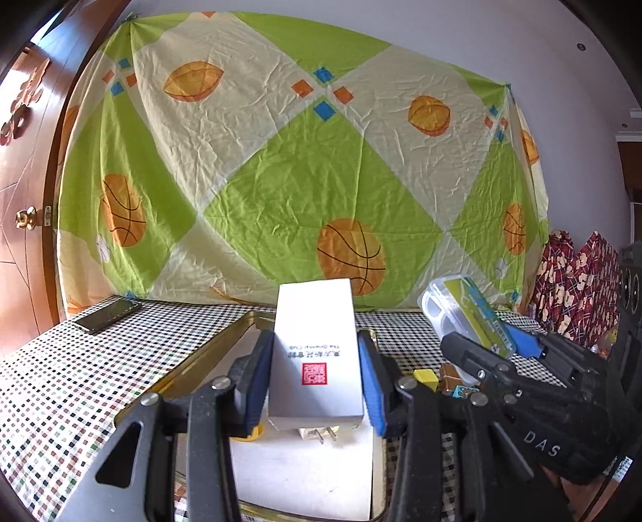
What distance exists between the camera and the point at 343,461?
0.538 feet

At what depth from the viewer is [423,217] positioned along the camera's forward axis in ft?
1.681

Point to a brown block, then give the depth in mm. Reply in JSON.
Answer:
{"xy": [450, 375], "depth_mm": 281}

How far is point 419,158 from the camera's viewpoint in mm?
485

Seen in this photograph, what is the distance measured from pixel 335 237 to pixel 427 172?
27.5 centimetres

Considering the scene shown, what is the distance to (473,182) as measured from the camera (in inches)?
20.35

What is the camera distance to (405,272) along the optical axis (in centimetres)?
53.2

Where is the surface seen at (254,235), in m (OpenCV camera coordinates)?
(-0.118, -0.076, 0.472)

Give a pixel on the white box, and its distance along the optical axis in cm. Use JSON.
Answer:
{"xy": [315, 357], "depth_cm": 10.5}

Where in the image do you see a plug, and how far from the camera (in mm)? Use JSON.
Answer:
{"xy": [321, 433], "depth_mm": 193}

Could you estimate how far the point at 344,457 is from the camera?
6.63 inches

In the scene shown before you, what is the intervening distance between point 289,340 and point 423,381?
0.226 m

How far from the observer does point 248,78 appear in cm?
38.7

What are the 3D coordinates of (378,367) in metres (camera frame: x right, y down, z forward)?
(0.025, 0.036, 0.089)

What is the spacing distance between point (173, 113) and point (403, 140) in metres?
0.512

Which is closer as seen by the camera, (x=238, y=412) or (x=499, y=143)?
(x=238, y=412)

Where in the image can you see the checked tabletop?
(52, 385)

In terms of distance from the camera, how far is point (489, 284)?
582mm

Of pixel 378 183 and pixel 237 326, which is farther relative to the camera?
pixel 378 183

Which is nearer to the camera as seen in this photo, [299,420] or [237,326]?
[299,420]

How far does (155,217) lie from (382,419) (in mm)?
534
